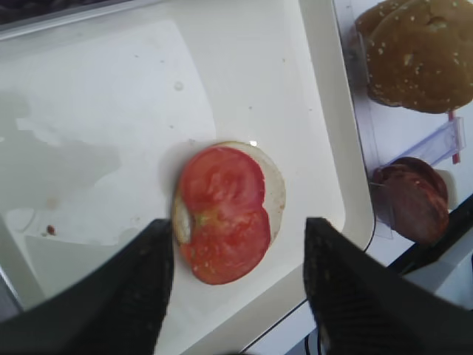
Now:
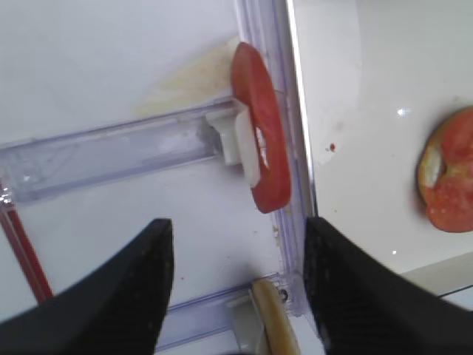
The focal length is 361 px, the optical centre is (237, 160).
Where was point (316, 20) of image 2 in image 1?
out of view
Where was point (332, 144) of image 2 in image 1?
[49, 227]
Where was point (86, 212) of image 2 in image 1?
out of view
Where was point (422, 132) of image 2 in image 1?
[164, 184]
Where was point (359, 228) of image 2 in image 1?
hidden
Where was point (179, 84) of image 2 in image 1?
out of view
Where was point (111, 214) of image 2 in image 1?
out of view
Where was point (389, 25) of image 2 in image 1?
[79, 78]
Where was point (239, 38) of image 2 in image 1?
out of view
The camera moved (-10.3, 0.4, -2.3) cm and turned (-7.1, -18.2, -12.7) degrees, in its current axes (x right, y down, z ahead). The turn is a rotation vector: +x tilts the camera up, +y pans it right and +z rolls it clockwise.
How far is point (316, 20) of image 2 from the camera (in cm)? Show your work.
Match in image 1: out of view, so can't triangulate
Depth ≈ 22.0 cm
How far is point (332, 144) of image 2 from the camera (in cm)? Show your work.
Match in image 1: (49, 227)
Lens distortion: small
Corrected for the turn = (49, 227) rotated by (7.1, 18.2, 12.7) degrees = (174, 151)
Parallax in x = 174 - 332 = -158 px
Pixels from centre = 174 - 237 = -63 px
Depth = (focal length × move right - pixels from centre × move ahead) / parallax = (361 × (-10.3) - (-63) × (-2.3)) / (-158) = (-3718.3 - 144.9) / (-158) = -3863.2 / (-158) = 24.5 cm
